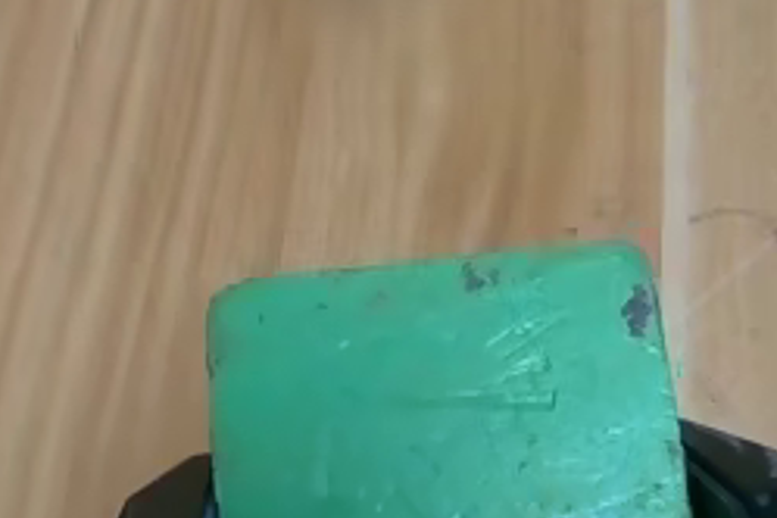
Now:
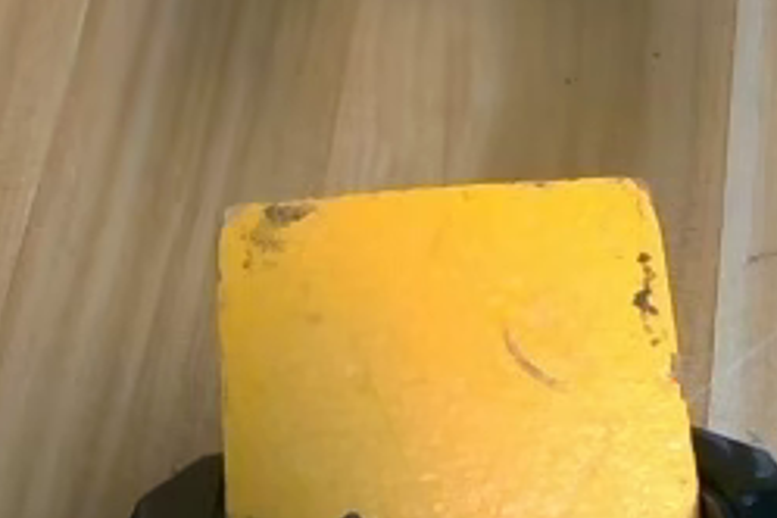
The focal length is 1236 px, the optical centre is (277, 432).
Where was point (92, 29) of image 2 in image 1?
[77, 69]
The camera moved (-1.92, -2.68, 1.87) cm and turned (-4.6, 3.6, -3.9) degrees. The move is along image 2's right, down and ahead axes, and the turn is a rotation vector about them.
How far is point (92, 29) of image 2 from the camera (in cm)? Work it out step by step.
Match in image 1: (77, 69)
Lens distortion: small
Corrected for the turn = (77, 69) rotated by (4.6, -3.6, 3.9) degrees = (19, -63)
Parallax in y = -63 − 29 = -92 px
Pixels from centre = -63 − 432 = -495 px
Depth = (focal length × move down − pixels from centre × move ahead) / parallax = (1236 × (-2.68) − (-495) × 1.87) / (-92) = (-3312.48 − (-925.65)) / (-92) = -2386.83 / (-92) = 25.9 cm
